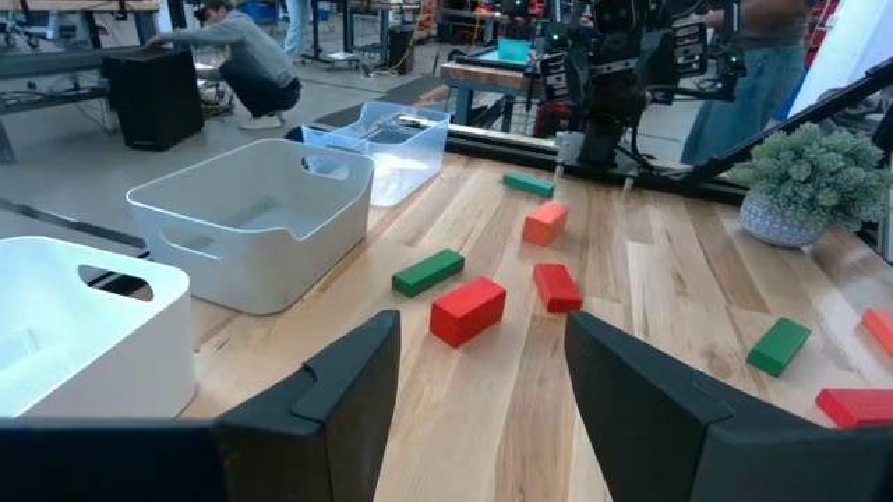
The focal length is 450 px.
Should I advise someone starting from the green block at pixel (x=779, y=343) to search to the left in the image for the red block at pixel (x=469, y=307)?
yes

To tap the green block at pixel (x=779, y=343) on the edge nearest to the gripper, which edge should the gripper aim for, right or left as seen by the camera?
left

